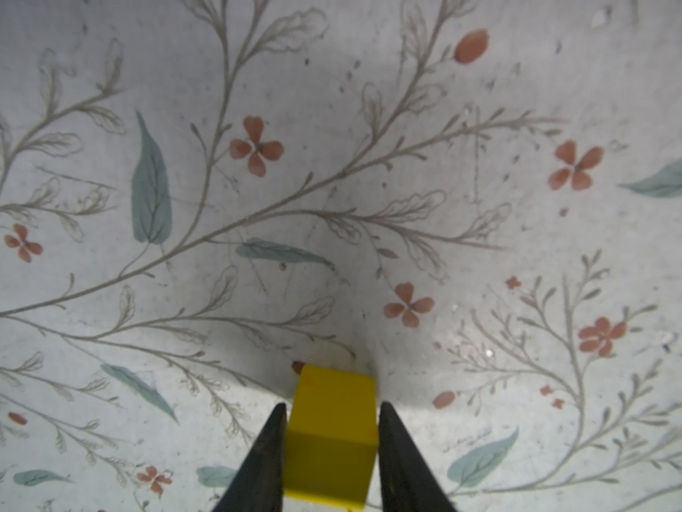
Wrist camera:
At what distance from the camera does the yellow cube at pixel (334, 426) appear? A rough figure will do. Don't use digits.
Answer: Eight centimetres.
How far does the camera sit from the spot at (623, 365)? A rough figure will do. Don't use digits.
Answer: Nine centimetres.
How far from the camera would you say the spot at (356, 57) is? A rough figure will do. Don't use digits.
Answer: Seven centimetres.
What depth does the camera see the spot at (626, 43) at? A rough figure will do. Don't use digits.
Answer: Seven centimetres.
Is the spot at (626, 414) more in the foreground than the spot at (628, 21)?
Answer: No.
Please report the distance between the lens and the spot at (370, 260). A rough figure will do. Don't use digits.
Answer: Nine centimetres.
